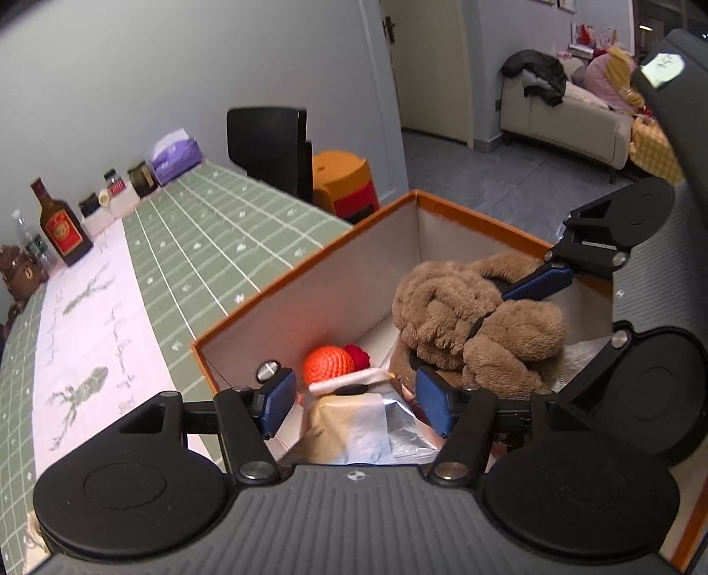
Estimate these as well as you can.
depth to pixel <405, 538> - 4.2 centimetres.
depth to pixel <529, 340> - 14.5 centimetres.
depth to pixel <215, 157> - 95.0 centimetres.
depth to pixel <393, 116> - 136.2 centimetres.
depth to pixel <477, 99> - 190.1 centimetres.
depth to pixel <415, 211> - 27.9 centimetres.
